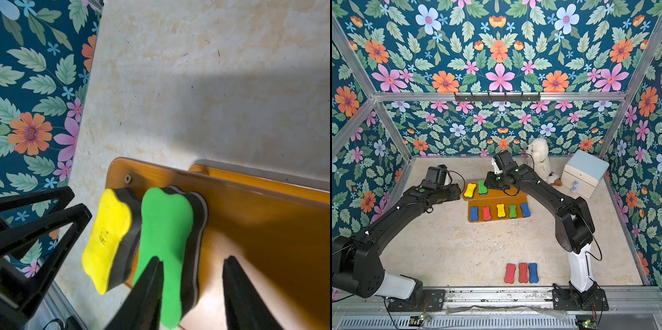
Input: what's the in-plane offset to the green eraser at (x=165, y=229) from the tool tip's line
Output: Move the gripper 13 millimetres to the left and 6 millimetres up.
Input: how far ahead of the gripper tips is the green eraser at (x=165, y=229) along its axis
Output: Roughly 18 millimetres ahead of the tips.
